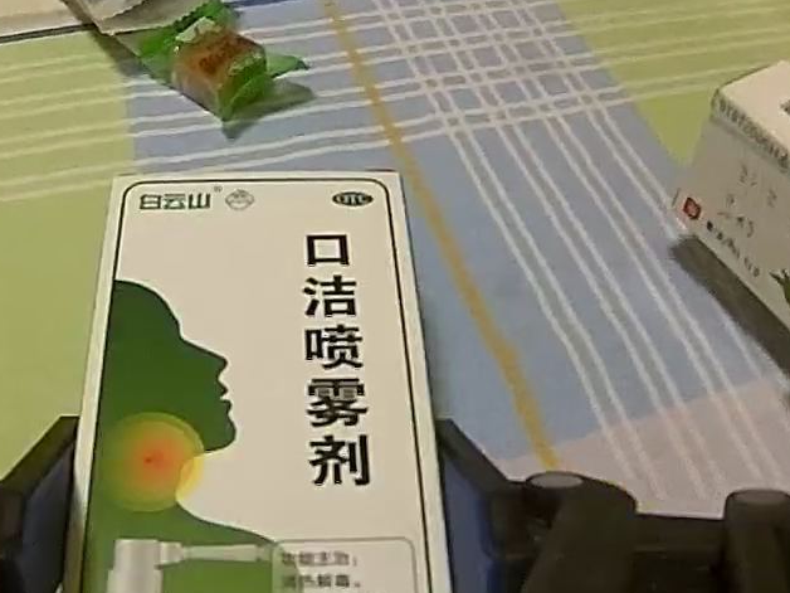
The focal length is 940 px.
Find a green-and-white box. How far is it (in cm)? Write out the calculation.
Location: (259, 516)
Edges: (80, 438), (434, 449)
Apparent span = √((434 − 80)² + (449 − 438)²) = 354 px
True span ≈ 5.3 cm
Depth = focal length × true span / apparent span = 940 × 5.3 / 354 = 14.1 cm
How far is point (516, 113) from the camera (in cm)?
26.4
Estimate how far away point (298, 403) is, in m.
0.141
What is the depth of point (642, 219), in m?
0.235
